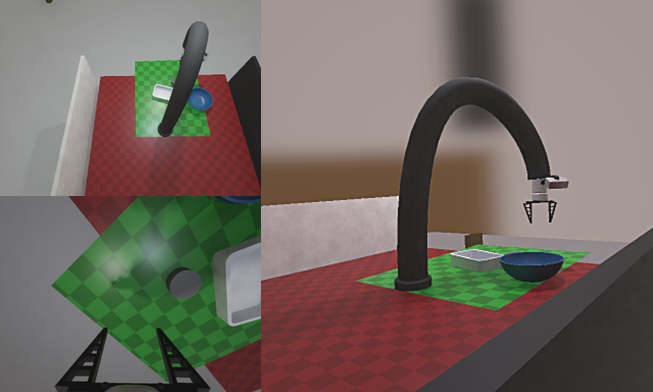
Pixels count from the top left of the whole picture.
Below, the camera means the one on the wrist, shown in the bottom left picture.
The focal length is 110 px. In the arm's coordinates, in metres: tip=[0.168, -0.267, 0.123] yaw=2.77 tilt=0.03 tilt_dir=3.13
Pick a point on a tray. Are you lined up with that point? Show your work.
Tray: pixel (239, 282)
Spot straight below the gripper: (130, 294)
Offset right in the image ≈ 0.218 m
Offset up in the image ≈ 0.028 m
Image right, in the arm's axes = (cos(yaw), sin(yaw)) = (cos(2.77), sin(2.77)) = (-0.932, 0.363)
Image up, in the arm's axes = (-sin(yaw), cos(yaw)) = (-0.363, -0.932)
Move = offset right · image right + offset up · image up = 0.218 · (-0.932, 0.363) + 0.028 · (-0.363, -0.932) = (-0.213, 0.053) m
Goal = tip + move = (0.168, -0.267) + (-0.213, 0.053) = (-0.045, -0.214) m
Distance to move = √((-0.213)² + 0.053²) = 0.219 m
Lined up (within 0.02 m)? 0.219 ≥ 0.02, so no
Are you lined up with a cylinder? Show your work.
Cylinder: pixel (183, 283)
Spot straight below the gripper: (130, 294)
Offset right in the image ≈ 0.095 m
Offset up in the image ≈ 0.033 m
Image right, in the arm's axes = (cos(yaw), sin(yaw)) = (cos(2.77), sin(2.77)) = (-0.932, 0.363)
Image up, in the arm's axes = (-sin(yaw), cos(yaw)) = (-0.363, -0.932)
Move = offset right · image right + offset up · image up = 0.095 · (-0.932, 0.363) + 0.033 · (-0.363, -0.932) = (-0.101, 0.004) m
Goal = tip + move = (0.168, -0.267) + (-0.101, 0.004) = (0.067, -0.263) m
Distance to move = √((-0.101)² + 0.004²) = 0.101 m
Lined up (within 0.02 m)? 0.101 ≥ 0.02, so no
